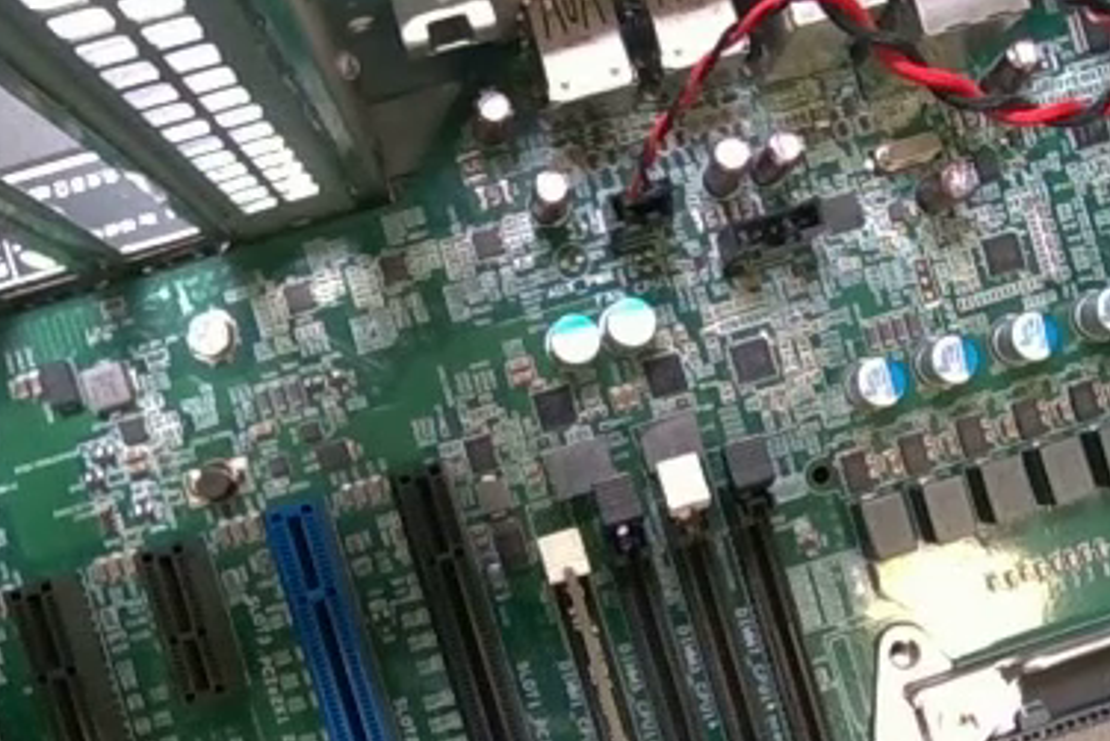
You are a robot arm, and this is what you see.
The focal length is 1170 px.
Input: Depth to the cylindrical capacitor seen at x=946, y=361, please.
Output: Approximately 7.3 inches.
